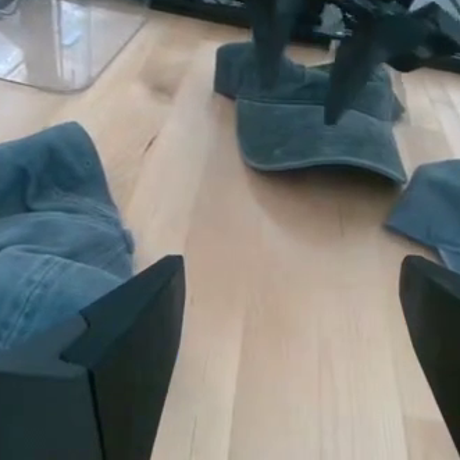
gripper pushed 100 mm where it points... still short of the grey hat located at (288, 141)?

yes

